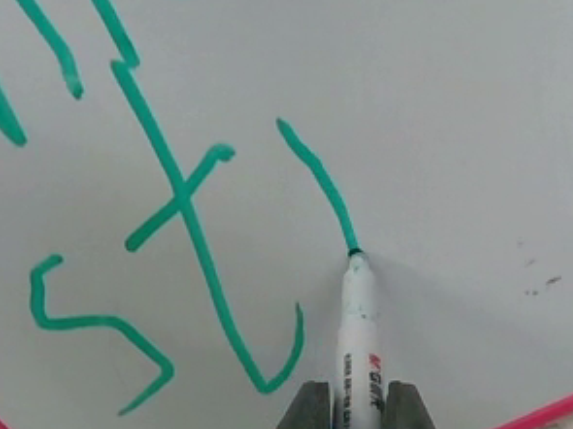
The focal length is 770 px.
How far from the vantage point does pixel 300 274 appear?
19.2 cm

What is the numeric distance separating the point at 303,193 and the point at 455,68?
0.045m

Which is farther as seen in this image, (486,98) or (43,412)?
(43,412)

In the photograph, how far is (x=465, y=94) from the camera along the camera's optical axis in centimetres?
17.5

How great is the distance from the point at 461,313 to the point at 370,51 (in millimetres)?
74

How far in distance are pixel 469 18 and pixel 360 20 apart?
2.4 cm

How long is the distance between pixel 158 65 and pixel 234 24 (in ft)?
0.060

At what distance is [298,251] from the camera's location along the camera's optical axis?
0.189m

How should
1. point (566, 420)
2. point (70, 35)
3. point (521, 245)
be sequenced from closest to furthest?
point (70, 35)
point (521, 245)
point (566, 420)

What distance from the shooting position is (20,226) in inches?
7.19

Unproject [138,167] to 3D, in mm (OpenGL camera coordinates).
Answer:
(-32, 10, -178)

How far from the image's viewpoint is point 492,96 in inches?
6.91

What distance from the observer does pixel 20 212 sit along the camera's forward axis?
181 millimetres

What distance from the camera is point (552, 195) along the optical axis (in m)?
0.187

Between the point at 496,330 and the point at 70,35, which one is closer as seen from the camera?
the point at 70,35

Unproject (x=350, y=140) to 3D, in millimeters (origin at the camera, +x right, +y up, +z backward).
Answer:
(15, 17, -178)

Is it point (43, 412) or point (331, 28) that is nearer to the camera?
point (331, 28)

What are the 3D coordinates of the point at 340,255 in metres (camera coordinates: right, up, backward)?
(0.014, -0.010, -0.190)

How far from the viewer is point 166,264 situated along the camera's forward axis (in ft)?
0.618

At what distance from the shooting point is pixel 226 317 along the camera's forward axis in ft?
0.642

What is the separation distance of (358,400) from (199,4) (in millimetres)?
88

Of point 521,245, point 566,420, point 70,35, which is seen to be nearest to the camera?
point 70,35

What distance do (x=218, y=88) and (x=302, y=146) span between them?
22mm
